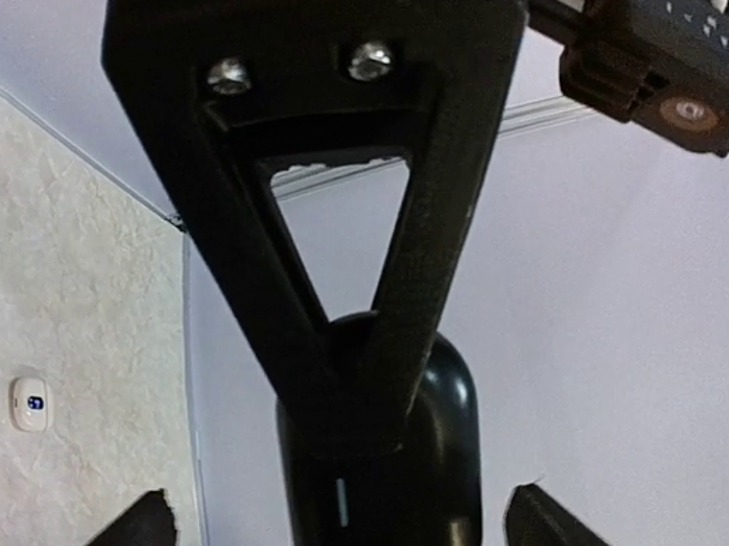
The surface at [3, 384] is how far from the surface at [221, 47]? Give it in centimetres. about 45.9 centimetres
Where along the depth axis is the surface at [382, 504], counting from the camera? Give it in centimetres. about 7.8 centimetres
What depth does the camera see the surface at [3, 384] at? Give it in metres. about 0.358 metres
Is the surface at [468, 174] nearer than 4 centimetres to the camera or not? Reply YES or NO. NO
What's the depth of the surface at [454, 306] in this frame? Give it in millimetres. about 644 millimetres
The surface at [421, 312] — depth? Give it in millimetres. about 73 millimetres
